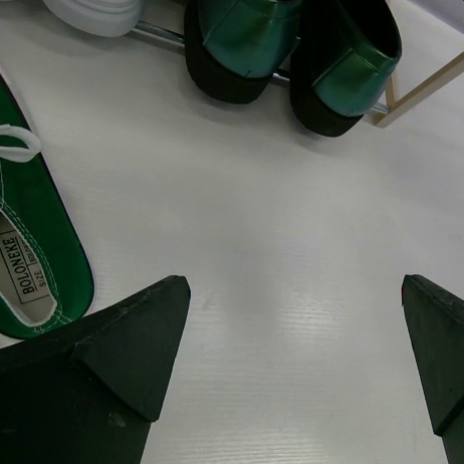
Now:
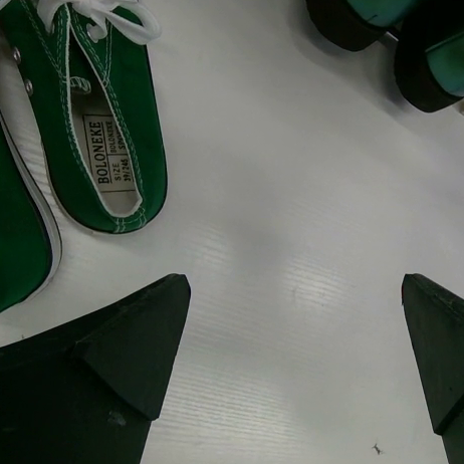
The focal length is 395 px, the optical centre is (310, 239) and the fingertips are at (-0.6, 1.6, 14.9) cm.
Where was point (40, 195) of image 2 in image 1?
out of view
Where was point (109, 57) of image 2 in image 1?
[1, 180]
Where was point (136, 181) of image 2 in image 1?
[49, 286]
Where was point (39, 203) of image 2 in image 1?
out of view
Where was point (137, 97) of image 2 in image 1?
[40, 207]
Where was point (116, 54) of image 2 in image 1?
[8, 175]
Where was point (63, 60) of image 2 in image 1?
out of view
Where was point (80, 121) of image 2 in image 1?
out of view
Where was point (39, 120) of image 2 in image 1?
out of view
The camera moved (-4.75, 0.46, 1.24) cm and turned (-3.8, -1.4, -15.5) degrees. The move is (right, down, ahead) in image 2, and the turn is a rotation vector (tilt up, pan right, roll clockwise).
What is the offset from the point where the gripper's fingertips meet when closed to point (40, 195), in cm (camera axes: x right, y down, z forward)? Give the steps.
In image 1: out of view, so can't triangulate
Depth by eye ≈ 21.9 cm
Right of the camera ≈ -15.2 cm
Down from the camera ≈ -2.5 cm
Offset = (right, down, depth) - fingertips = (-15.2, -2.5, 21.9) - (-0.6, 1.6, 14.9) = (-14.6, -4.1, 7.0) cm
Between the fingers? no
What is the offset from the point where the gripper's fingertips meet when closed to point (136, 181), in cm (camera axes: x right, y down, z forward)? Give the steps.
In image 1: (49, 286)
Lens distortion: small
Corrected for the turn = (49, 286) rotated by (3.8, 1.4, 15.5) degrees = (63, 190)
Shift in x = 63 - 136 = -73 px
Pixels from centre = 63 - 310 = -247 px
Depth = (focal length * move right - pixels from centre * move ahead) / shift = (395 * (-4.75) - (-247) * 1.24) / (-73) = (-1876.25 - (-306.28)) / (-73) = -1569.97 / (-73) = 21.5 cm
Right of the camera = (x - centre x) * depth / focal length = (136 - 310) * 21.5 / 395 = -9.5 cm
Down from the camera = (y - centre y) * depth / focal length = (181 - 239) * 21.5 / 395 = -3.2 cm
Offset = (right, down, depth) - fingertips = (-9.5, -3.2, 21.5) - (-0.6, 1.6, 14.9) = (-8.9, -4.8, 6.6) cm
Between the fingers? no
